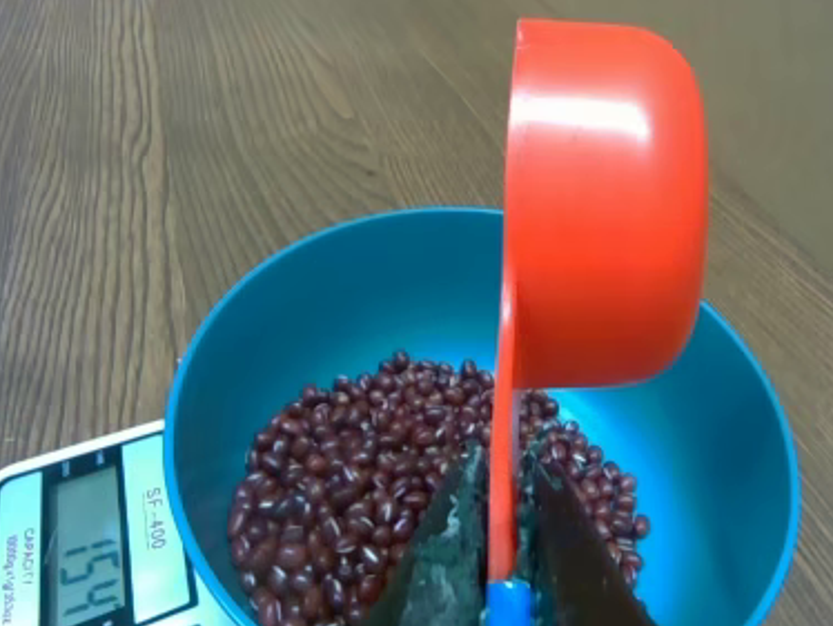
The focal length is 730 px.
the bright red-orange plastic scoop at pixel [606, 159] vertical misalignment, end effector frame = 41mm up.
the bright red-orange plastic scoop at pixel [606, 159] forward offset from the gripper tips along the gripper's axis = 18mm.
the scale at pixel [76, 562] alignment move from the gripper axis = 141mm to the left / 117mm down.
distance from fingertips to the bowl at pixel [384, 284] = 176mm.
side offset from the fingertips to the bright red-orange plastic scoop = 11mm to the right.
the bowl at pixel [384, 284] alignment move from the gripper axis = 52mm to the left / 55mm down.
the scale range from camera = 226mm.
